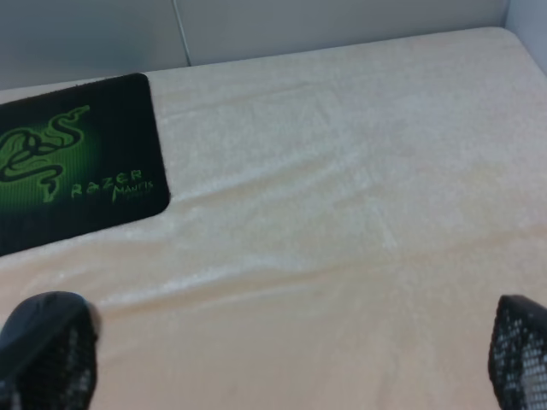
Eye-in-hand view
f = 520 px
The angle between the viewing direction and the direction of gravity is 42°.
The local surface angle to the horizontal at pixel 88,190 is 0°.
